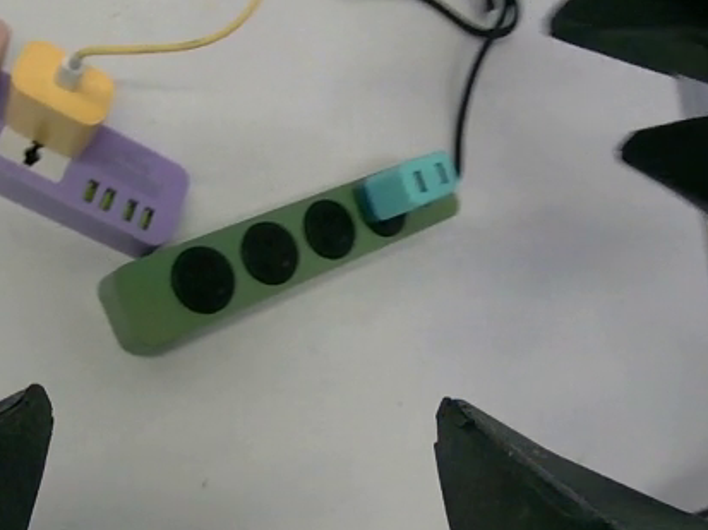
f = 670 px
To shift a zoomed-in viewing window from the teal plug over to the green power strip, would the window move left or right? Left.
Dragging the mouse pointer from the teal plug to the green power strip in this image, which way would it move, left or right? Left.
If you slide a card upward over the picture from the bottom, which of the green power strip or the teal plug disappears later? The teal plug.
